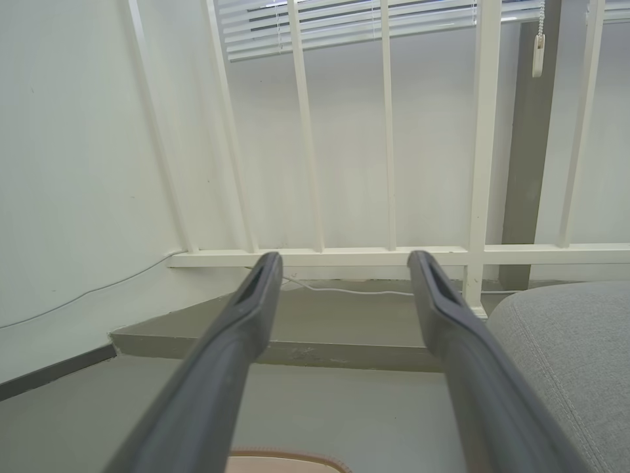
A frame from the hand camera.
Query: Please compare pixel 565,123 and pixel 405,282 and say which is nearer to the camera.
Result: pixel 565,123
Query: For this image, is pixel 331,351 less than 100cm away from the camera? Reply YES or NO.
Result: YES
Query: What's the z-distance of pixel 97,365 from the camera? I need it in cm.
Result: approximately 94.0cm
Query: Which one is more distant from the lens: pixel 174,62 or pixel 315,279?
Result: pixel 315,279
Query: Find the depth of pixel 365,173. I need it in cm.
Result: approximately 100.1cm
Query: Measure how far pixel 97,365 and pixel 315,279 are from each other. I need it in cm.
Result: approximately 69.9cm
